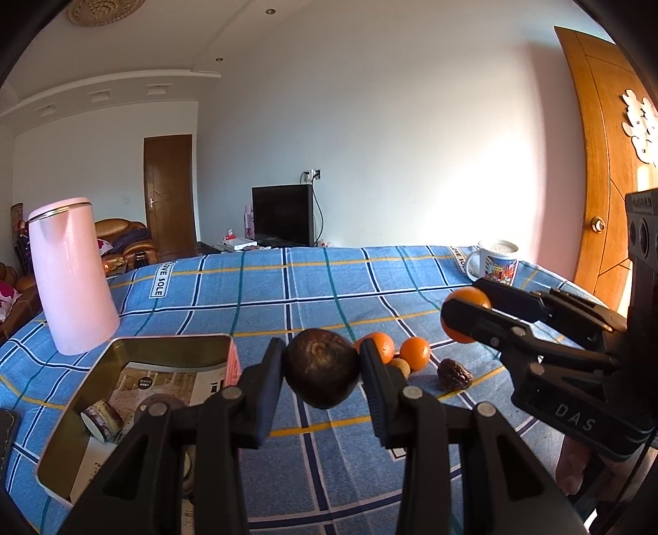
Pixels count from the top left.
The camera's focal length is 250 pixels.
The 3D distance between the blue plaid cloth near (x=329, y=284) and the dark shrivelled fruit near (x=455, y=374) comes to 10.6 inches.
The 3D distance between the pink tin box near (x=123, y=394) and the spot at pixel (x=403, y=410) comes to 10.6 inches.
The 3D distance between the spot at pixel (x=223, y=85) and the spot at pixel (x=378, y=225) comes to 120.8 inches.
The 3D distance between the spot at pixel (x=368, y=82) and the spot at pixel (x=181, y=312) comes to 63.9 inches.
The 3D distance between the spot at pixel (x=137, y=198) and the spot at pixel (x=276, y=205) comes to 117.5 inches.
